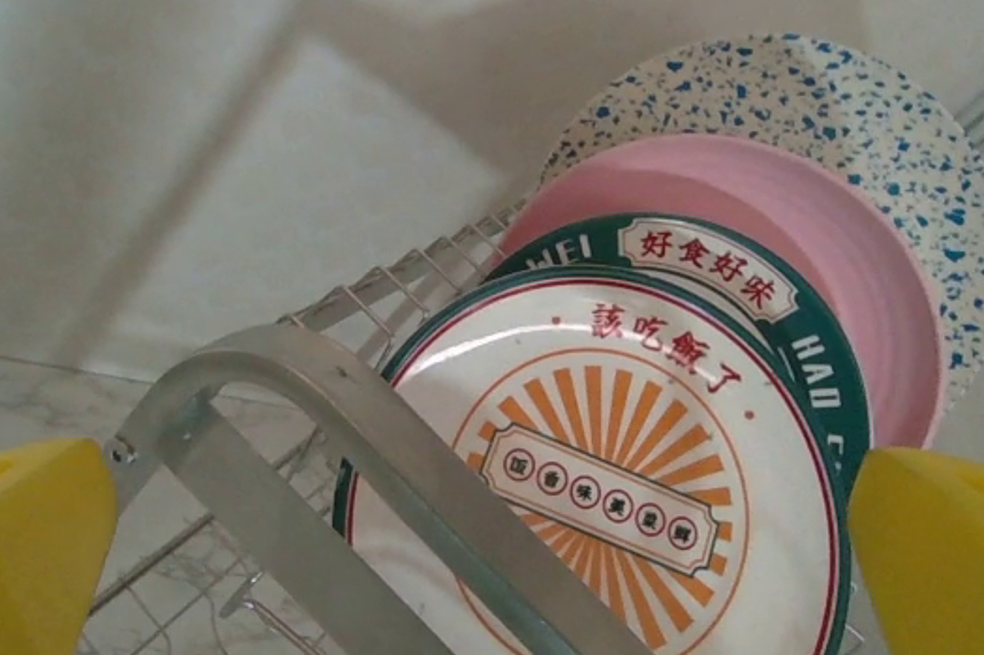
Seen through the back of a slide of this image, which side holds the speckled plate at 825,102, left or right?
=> Left.
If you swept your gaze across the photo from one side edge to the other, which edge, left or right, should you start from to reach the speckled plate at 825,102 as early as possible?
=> Right.
